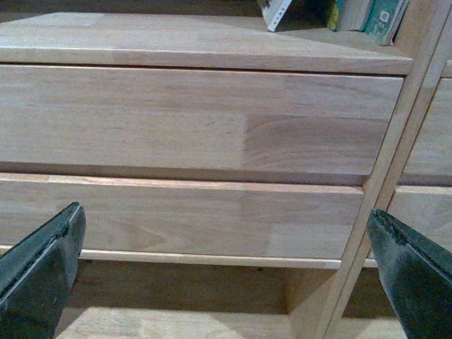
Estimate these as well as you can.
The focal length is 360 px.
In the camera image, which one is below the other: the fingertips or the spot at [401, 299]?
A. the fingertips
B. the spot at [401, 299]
B. the spot at [401, 299]
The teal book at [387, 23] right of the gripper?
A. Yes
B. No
A. Yes
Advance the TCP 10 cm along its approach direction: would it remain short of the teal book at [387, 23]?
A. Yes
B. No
A. Yes
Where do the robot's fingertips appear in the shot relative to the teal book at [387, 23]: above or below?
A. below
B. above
A. below
